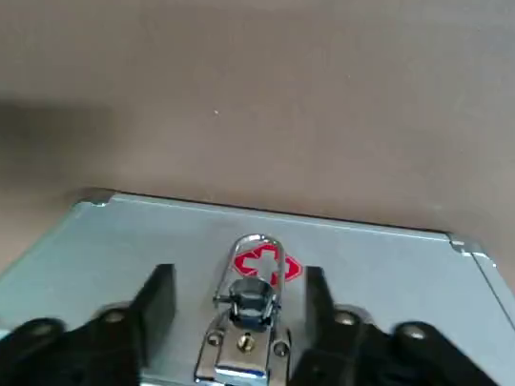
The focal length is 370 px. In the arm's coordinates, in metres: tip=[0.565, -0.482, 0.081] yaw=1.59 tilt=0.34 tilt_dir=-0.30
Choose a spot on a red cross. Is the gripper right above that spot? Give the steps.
Red cross: at (265, 265)
Going straight down, the gripper lands at: (240, 282)
Error right in the picture ≈ 0.009 m
Error up in the picture ≈ -0.007 m, after correcting for the viewing angle (in raw pixels, the point is above the landing spot)
Picture right, in the arm's axes = (cos(yaw), sin(yaw)) = (cos(1.59), sin(1.59)) = (-0.019, 1.000)
Picture up, in the arm's axes = (-sin(yaw), cos(yaw)) = (-1.000, -0.019)
Move = error right × picture right + error up × picture up = 0.009 × (-0.019, 1.000) + (-0.007) × (-1.000, -0.019) = (0.007, 0.009) m
Target = tip + move = (0.565, -0.482) + (0.007, 0.009) = (0.572, -0.473) m
Length of the move = √(0.007² + 0.009²) = 0.011 m
Lined up (within 0.02 m)? 0.011 < 0.02, so yes
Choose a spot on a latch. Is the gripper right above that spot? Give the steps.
Latch: at (249, 295)
Going straight down, the gripper lands at: (240, 282)
Error right in the picture ≈ 0.006 m
Error up in the picture ≈ 0.009 m, after correcting for the viewing angle (in raw pixels, the point is below the landing spot)
Picture right, in the arm's axes = (cos(yaw), sin(yaw)) = (cos(1.59), sin(1.59)) = (-0.019, 1.000)
Picture up, in the arm's axes = (-sin(yaw), cos(yaw)) = (-1.000, -0.019)
Move = error right × picture right + error up × picture up = 0.006 × (-0.019, 1.000) + 0.009 × (-1.000, -0.019) = (-0.009, 0.006) m
Target = tip + move = (0.565, -0.482) + (-0.009, 0.006) = (0.556, -0.476) m
Length of the move = √((-0.009)² + 0.006²) = 0.011 m
Lined up (within 0.02 m)? 0.011 < 0.02, so yes
